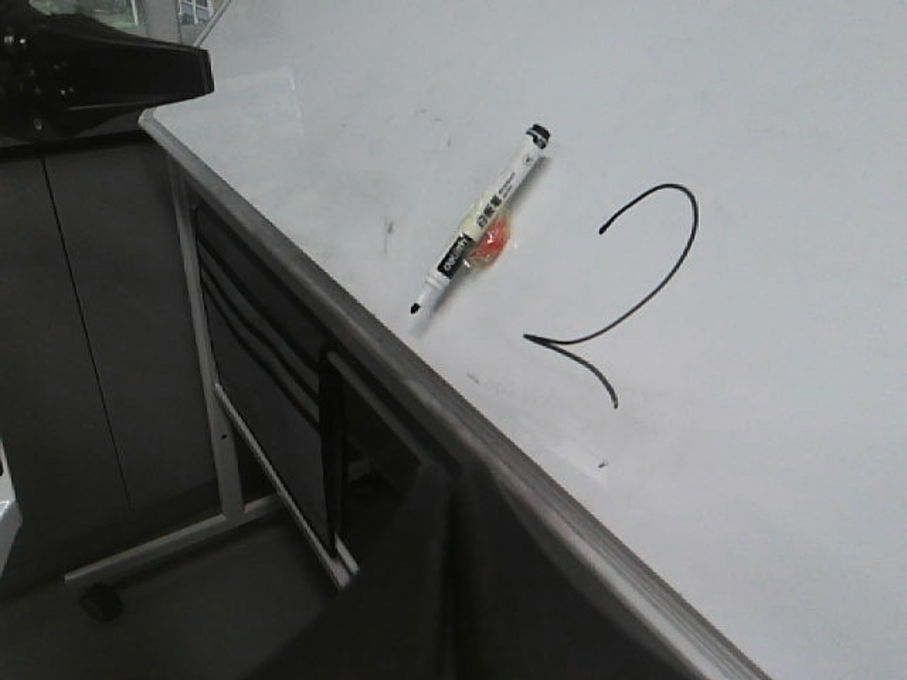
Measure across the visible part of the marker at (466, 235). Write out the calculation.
True span: about 13.6 cm
Opposite edges: (411, 313), (543, 129)
Span in pixels = sqrt((543 - 411)^2 + (313 - 129)^2) = 226 px
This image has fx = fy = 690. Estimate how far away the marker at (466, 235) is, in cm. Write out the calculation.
Depth = focal length * true span / span in pixels = 690 * 13.6 / 226 = 41.5 cm
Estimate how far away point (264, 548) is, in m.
1.420
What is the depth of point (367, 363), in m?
0.466
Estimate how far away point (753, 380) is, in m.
0.304
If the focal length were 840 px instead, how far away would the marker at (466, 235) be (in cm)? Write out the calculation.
Depth = focal length * true span / span in pixels = 840 * 13.6 / 226 = 50.5 cm
